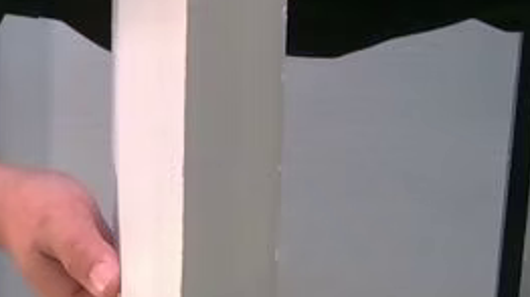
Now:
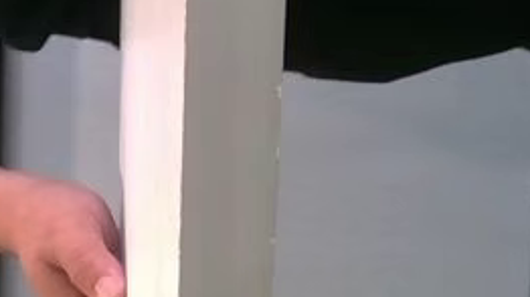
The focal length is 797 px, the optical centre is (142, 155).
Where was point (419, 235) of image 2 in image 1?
[390, 196]
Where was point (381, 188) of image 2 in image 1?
[353, 150]
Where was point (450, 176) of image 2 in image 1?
[420, 138]
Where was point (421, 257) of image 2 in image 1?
[392, 217]
